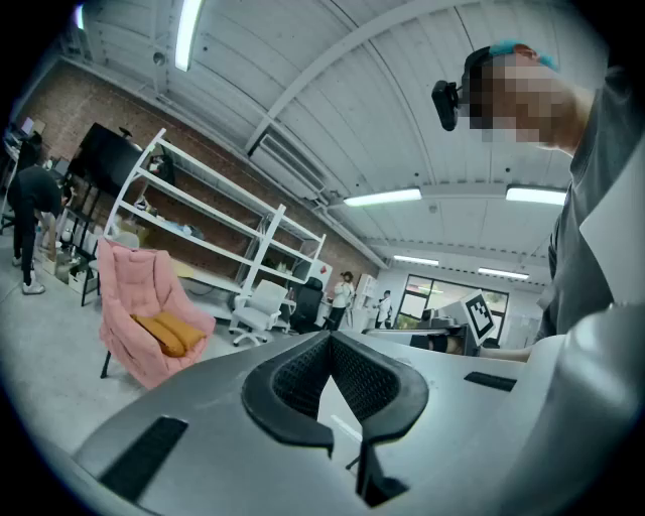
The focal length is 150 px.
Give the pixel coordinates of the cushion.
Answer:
[166, 332]

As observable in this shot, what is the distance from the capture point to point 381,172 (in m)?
2.06

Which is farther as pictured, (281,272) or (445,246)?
(445,246)

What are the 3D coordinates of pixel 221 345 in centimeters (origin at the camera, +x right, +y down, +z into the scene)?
(-127.1, 106.5, 147.3)

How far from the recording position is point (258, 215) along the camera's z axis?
105.30 inches

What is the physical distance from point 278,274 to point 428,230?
3189mm

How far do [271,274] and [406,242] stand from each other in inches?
135.50

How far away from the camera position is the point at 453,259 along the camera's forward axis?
3698 millimetres

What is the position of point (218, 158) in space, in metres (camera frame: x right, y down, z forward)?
(-1.861, -1.692, 2.021)

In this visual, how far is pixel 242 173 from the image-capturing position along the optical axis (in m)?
2.35

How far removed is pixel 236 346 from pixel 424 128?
3300 mm

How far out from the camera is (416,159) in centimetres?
158.5

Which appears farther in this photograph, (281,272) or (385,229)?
(385,229)

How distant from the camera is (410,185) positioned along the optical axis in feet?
6.75

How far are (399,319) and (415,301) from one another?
0.90m

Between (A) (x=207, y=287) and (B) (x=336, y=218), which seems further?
(B) (x=336, y=218)

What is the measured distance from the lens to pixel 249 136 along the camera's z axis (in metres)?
2.08

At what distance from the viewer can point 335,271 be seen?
4285 millimetres
